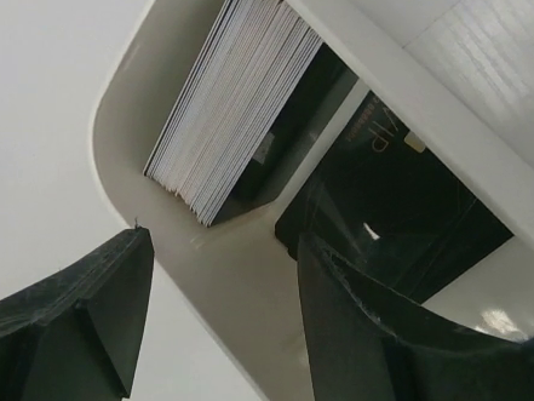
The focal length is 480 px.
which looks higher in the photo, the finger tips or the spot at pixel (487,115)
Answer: the spot at pixel (487,115)
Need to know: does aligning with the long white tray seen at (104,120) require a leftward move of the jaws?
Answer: yes
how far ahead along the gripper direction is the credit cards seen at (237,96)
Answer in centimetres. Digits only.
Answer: 5.1
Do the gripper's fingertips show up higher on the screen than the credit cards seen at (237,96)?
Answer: no
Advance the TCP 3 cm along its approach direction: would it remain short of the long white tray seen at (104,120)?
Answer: yes
